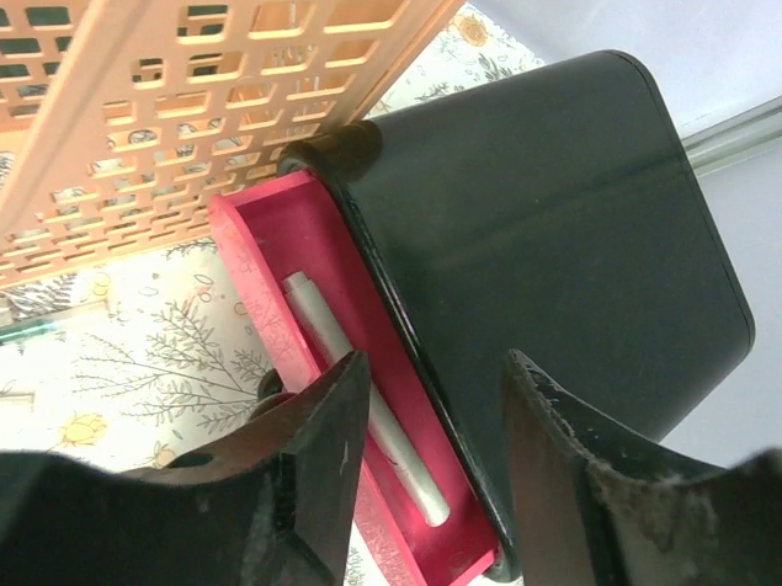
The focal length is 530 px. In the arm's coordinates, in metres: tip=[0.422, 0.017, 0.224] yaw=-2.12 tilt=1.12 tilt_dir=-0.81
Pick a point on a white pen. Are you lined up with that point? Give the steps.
White pen: pixel (306, 299)
Spot straight below the gripper: (381, 368)
Gap right in the image ~ -0.024 m
Gap up in the image ~ 0.024 m
Image right, in the arm's axes = (cos(yaw), sin(yaw)) = (cos(-2.12), sin(-2.12)) = (-0.522, -0.853)
Image up, in the arm's axes = (-sin(yaw), cos(yaw)) = (0.853, -0.522)
Move = gap right * image right + gap up * image up = -0.024 * (-0.522, -0.853) + 0.024 * (0.853, -0.522) = (0.033, 0.008) m
Goal = tip + move = (0.422, 0.017) + (0.033, 0.008) = (0.455, 0.025) m
Length of the move = sqrt(0.033**2 + 0.008**2) = 0.034 m
Lined up (within 0.02 m)? 0.034 >= 0.02, so no
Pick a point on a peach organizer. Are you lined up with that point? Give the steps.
Peach organizer: pixel (142, 118)
Spot straight below the gripper: (381, 368)
Gap right in the image ~ -0.079 m
Gap up in the image ~ 0.070 m
Image right, in the arm's axes = (cos(yaw), sin(yaw)) = (cos(-2.12), sin(-2.12)) = (-0.522, -0.853)
Image up, in the arm's axes = (-sin(yaw), cos(yaw)) = (0.853, -0.522)
Move = gap right * image right + gap up * image up = -0.079 * (-0.522, -0.853) + 0.070 * (0.853, -0.522) = (0.101, 0.031) m
Goal = tip + move = (0.422, 0.017) + (0.101, 0.031) = (0.523, 0.048) m
Length of the move = sqrt(0.101**2 + 0.031**2) = 0.106 m
Lined up (within 0.02 m)? 0.106 >= 0.02, so no
